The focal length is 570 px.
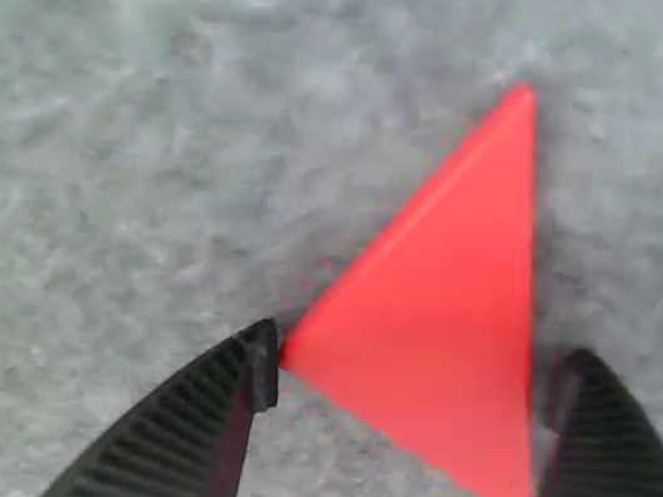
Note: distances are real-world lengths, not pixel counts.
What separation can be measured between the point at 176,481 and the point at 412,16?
84 millimetres

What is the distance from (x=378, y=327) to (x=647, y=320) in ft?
0.18

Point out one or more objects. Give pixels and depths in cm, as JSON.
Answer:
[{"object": "red triangle", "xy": [448, 336], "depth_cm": 12.4}]

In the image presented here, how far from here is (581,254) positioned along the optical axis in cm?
11.6

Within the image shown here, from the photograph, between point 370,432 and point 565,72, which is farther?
point 370,432

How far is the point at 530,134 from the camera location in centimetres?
10.3

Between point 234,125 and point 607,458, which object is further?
point 234,125

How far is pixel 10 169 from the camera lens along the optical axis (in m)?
0.12

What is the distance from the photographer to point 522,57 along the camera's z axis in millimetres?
101

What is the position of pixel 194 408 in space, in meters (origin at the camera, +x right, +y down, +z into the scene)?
(-0.023, 0.027, 0.096)

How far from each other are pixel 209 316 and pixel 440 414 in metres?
0.06

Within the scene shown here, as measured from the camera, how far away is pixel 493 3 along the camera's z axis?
0.318 feet

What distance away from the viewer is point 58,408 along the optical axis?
0.491 ft

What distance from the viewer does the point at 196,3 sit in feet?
0.33

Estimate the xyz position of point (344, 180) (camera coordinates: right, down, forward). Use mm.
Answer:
(3, -14, 114)

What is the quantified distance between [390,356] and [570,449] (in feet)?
0.14

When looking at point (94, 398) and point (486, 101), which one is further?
point (94, 398)

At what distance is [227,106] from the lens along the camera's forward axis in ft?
0.36
